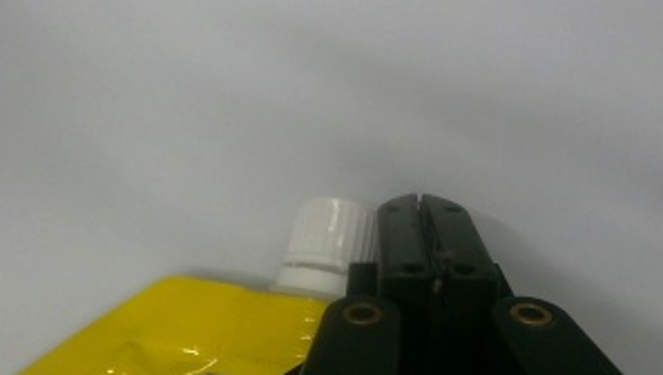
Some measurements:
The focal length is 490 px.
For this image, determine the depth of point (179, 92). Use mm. 143 mm
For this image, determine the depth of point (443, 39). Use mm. 140 mm
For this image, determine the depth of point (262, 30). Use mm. 149 mm
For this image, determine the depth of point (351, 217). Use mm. 96 mm
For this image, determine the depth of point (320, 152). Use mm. 128 mm
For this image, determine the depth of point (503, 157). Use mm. 121 mm
